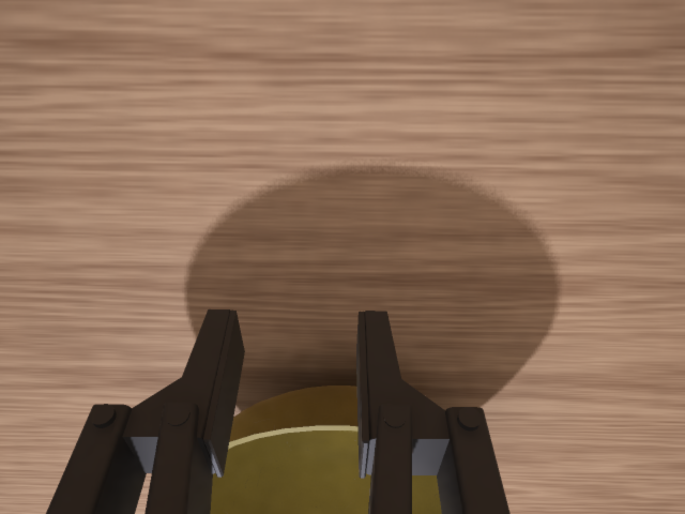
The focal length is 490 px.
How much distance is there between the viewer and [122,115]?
13.2 centimetres

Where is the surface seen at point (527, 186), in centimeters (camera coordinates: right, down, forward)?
(5.4, -2.0, 14.4)

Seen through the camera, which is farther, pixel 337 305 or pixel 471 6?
pixel 337 305

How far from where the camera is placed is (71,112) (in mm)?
132

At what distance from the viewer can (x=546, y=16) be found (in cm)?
11.3

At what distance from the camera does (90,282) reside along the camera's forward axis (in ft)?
0.579

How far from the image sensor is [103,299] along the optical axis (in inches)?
7.18

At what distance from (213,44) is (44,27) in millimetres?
40

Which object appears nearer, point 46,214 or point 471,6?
point 471,6

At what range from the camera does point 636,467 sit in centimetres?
26.0

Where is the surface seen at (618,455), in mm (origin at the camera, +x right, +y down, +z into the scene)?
(141, 101, 252)

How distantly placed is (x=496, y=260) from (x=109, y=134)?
12.4cm

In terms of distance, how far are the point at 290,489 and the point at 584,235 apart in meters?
0.194

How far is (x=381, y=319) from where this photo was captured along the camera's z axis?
0.398 feet

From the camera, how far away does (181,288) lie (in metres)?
0.177

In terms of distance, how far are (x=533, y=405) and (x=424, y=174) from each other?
136 mm

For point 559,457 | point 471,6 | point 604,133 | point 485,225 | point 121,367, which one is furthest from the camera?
point 559,457
